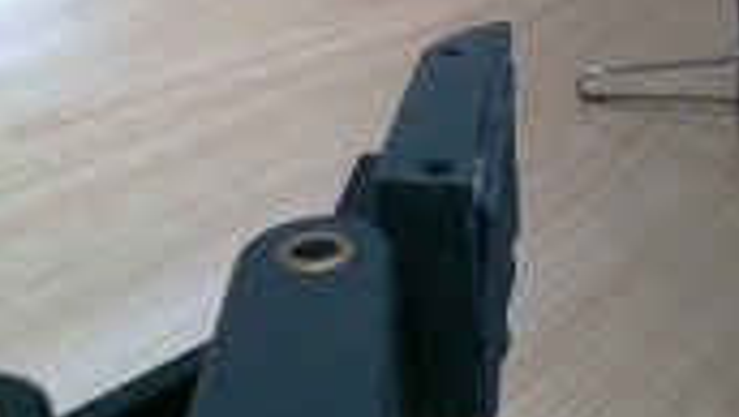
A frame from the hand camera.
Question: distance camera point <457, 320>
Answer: 3.2 inches

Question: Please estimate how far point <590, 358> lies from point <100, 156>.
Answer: 6.3 inches

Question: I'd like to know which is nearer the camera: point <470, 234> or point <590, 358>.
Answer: point <470, 234>

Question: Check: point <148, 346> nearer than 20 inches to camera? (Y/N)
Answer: Y

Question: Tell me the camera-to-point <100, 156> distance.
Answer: 11.8 inches

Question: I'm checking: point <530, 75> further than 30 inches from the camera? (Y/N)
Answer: N

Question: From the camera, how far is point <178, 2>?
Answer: 13.4 inches

